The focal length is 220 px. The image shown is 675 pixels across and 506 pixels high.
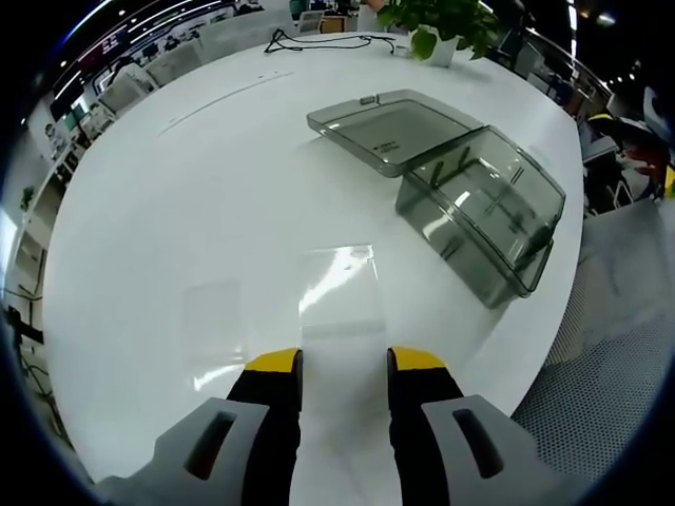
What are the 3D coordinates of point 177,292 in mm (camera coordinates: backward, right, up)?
(-135, -127, -31)

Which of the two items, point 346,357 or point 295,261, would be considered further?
point 295,261

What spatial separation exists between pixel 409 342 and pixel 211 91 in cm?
55.1

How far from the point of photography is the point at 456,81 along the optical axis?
367 mm

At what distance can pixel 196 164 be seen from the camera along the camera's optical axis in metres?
0.20

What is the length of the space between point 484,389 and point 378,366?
8.2 centimetres

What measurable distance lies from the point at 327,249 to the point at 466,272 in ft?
0.33

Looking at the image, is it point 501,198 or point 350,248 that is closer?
point 350,248

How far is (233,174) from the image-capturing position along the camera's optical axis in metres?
0.19

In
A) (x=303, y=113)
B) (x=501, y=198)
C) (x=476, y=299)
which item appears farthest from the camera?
(x=303, y=113)

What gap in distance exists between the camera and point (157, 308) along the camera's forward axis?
127 mm

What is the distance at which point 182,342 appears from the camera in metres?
0.12

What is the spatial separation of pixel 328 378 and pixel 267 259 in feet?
0.29

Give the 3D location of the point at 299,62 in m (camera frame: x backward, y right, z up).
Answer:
(-0.377, -0.104, 0.446)

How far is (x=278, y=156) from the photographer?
20.0 cm

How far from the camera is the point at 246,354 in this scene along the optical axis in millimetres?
120

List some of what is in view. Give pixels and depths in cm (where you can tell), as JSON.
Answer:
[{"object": "clear divider", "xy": [338, 279]}, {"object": "box", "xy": [481, 211], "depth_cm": 17.5}]

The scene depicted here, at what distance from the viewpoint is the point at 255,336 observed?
0.12 meters
